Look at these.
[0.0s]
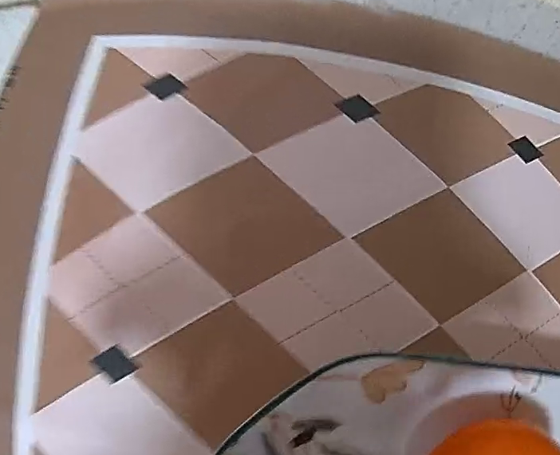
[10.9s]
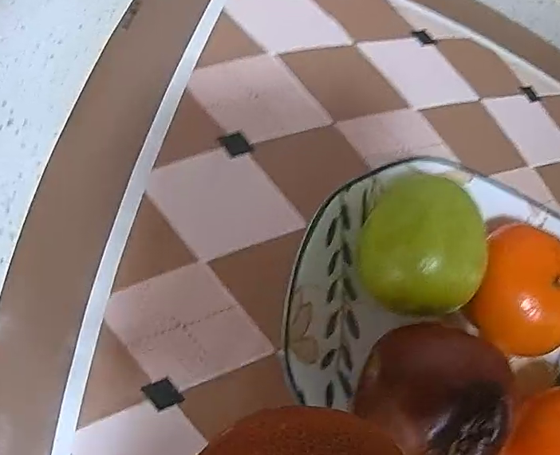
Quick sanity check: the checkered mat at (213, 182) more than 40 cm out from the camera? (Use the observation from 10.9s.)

Nope

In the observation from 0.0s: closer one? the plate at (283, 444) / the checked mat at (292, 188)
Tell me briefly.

Looks like the plate.

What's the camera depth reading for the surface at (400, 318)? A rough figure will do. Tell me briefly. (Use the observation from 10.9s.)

The depth is 21 cm.

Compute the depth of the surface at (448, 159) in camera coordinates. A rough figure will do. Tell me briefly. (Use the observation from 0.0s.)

It's roughly 20 cm from the lens.

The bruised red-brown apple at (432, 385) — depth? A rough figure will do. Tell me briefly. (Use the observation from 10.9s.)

15 cm, roughly.

